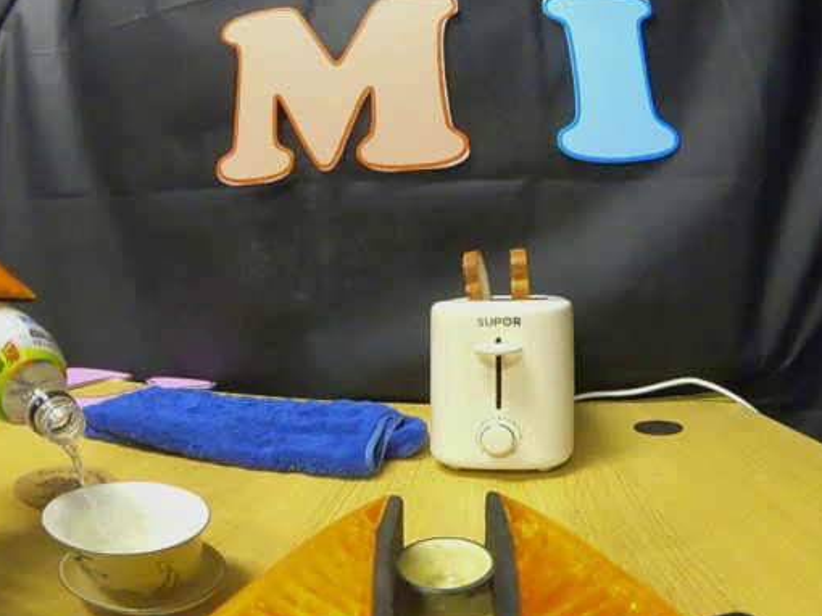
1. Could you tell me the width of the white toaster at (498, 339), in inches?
Roughly 5.0 inches
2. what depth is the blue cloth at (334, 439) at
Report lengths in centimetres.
Roughly 46.4 centimetres
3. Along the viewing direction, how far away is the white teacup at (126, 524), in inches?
Roughly 8.0 inches
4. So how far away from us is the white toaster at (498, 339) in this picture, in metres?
Roughly 0.428 metres
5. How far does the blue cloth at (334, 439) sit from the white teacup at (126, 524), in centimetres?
Roughly 27.0 centimetres
